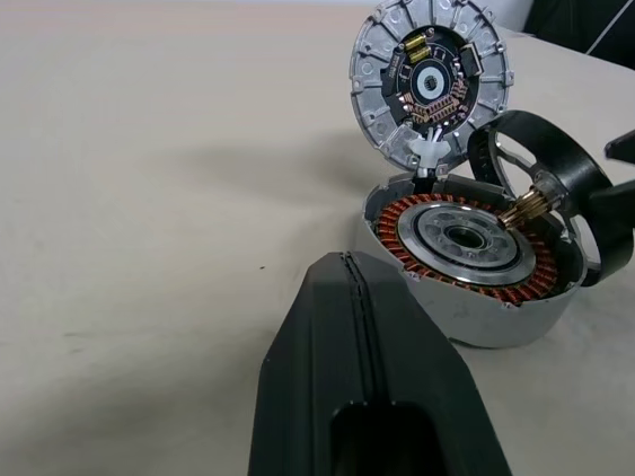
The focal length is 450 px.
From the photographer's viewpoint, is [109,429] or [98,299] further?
[98,299]

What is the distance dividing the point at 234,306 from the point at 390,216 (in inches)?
3.07

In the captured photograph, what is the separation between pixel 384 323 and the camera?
6.9 centimetres

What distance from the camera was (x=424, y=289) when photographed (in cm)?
16.1

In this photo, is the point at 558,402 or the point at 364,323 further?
the point at 558,402

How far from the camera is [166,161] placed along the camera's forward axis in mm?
247

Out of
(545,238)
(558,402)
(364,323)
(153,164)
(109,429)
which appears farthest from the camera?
(153,164)

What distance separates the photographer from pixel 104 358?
0.143 meters

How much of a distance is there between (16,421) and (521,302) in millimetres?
161

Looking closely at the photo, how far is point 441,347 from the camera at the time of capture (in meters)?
0.067

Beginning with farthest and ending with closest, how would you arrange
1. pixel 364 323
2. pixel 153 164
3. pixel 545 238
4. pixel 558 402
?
pixel 153 164
pixel 545 238
pixel 558 402
pixel 364 323

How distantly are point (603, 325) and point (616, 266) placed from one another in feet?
0.100

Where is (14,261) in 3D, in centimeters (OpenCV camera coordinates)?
(-12.1, 0.9, 17.4)

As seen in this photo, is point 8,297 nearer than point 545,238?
Yes

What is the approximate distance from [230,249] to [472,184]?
4.66 inches

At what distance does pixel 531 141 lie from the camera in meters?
0.182

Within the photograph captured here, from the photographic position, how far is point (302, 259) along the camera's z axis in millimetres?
198

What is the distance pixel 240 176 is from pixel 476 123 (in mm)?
126

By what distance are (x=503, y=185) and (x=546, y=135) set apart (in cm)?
3.7

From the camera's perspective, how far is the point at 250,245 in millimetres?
199

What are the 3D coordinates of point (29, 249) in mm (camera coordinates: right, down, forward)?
(-118, 5, 180)

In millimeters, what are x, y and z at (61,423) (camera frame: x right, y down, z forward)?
(-73, 53, 125)

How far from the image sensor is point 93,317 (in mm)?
156
